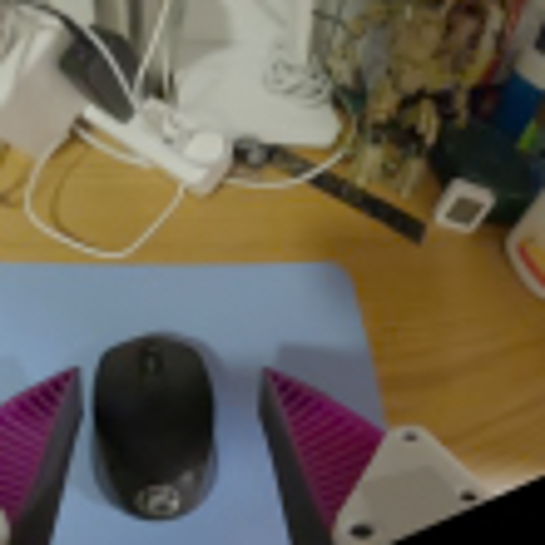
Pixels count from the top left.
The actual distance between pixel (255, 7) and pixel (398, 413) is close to 37.7 cm.
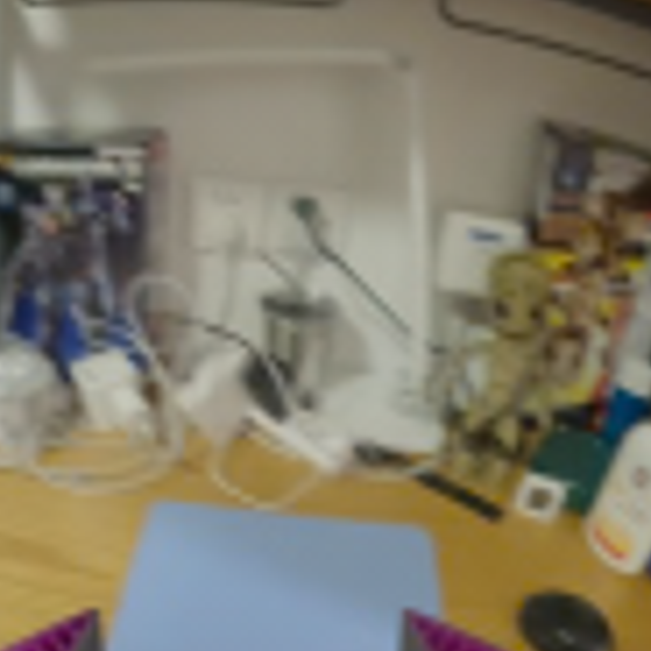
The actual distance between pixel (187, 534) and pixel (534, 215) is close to 48.9 cm.
